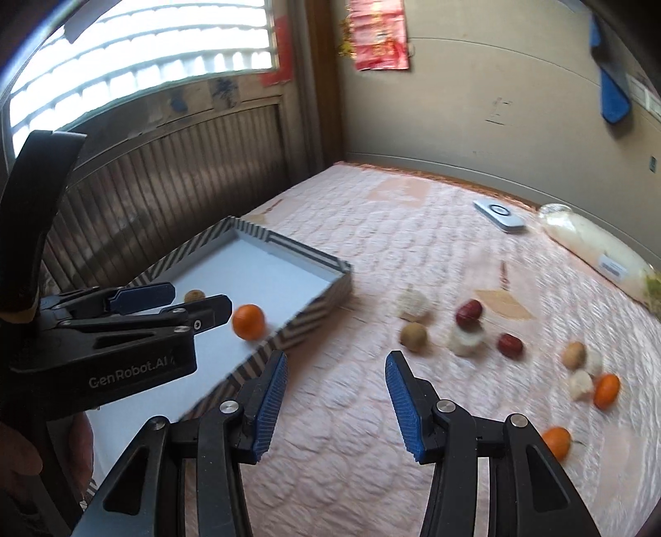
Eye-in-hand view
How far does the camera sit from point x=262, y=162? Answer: Point x=262, y=162 sits about 55.8 centimeters away.
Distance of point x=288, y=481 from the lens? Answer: Point x=288, y=481 sits about 13.5 centimeters away.
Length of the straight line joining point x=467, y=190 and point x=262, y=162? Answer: Close to 47.9 centimeters.
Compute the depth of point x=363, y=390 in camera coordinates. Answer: 18.3 centimeters from the camera.
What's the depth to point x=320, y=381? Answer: I'd estimate 19.1 centimeters.
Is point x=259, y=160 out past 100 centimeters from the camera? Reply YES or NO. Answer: NO
